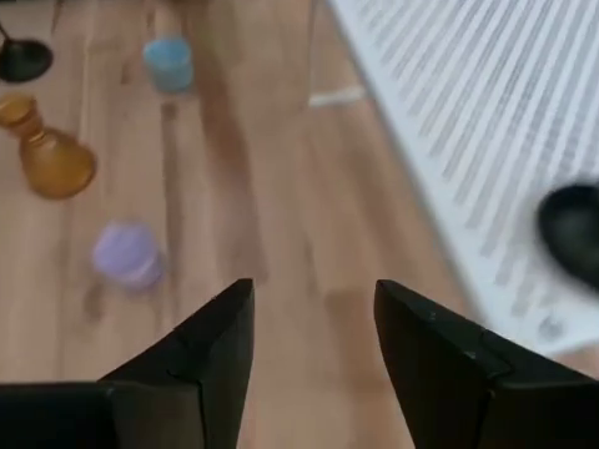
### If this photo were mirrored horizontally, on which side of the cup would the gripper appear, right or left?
Left.

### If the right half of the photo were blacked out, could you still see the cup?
Yes.

